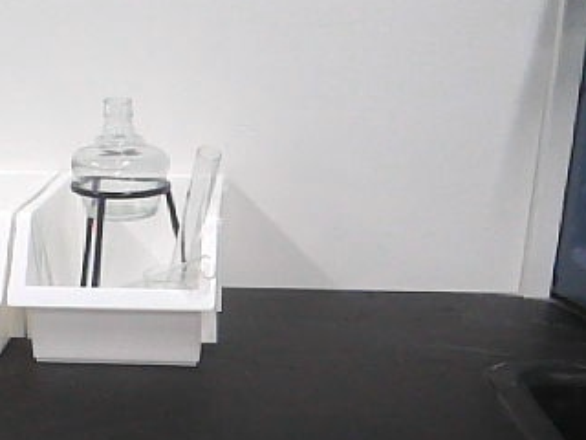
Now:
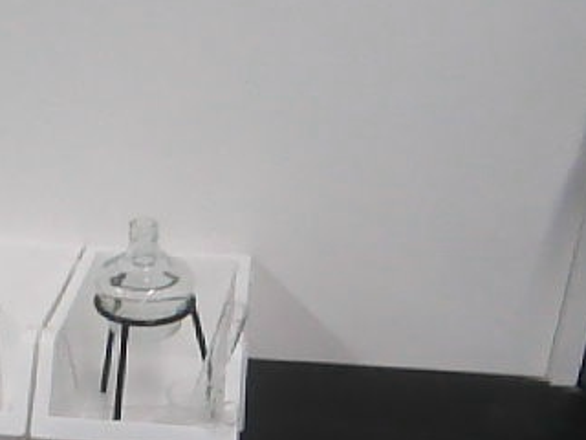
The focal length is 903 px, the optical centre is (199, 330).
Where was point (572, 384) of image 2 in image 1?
[545, 296]
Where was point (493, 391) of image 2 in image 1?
[469, 301]
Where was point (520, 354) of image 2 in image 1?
[493, 269]
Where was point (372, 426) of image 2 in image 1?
[350, 324]
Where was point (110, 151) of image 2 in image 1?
[84, 72]
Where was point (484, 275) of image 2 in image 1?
[452, 186]
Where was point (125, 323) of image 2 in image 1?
[101, 197]
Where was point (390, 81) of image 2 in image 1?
out of view
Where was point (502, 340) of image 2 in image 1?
[474, 254]
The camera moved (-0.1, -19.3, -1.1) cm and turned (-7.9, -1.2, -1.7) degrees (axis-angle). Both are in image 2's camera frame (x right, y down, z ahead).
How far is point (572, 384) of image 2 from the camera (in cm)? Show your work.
In image 1: (545, 296)
Lens distortion: small
Corrected for the turn = (545, 296) rotated by (7.9, 1.2, 1.7) degrees = (575, 180)
Disparity in y = 180 - 384 = -204 px
Pixels from centre = 180 - 330 = -150 px
Depth = (focal length * move down - pixels from centre * move ahead) / disparity = (903 * (-19.3) - (-150) * (-1.1)) / (-204) = (-17427.9 - 165) / (-204) = -17592.9 / (-204) = 86.2 cm
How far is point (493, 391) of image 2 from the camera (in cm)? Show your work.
In image 1: (469, 301)
Lens distortion: small
Corrected for the turn = (469, 301) rotated by (7.9, 1.2, 1.7) degrees = (496, 183)
Disparity in y = 183 - 391 = -208 px
Pixels from centre = 183 - 330 = -147 px
Depth = (focal length * move down - pixels from centre * move ahead) / disparity = (903 * (-19.3) - (-147) * (-1.1)) / (-208) = (-17427.9 - 161.7) / (-208) = -17589.6 / (-208) = 84.6 cm
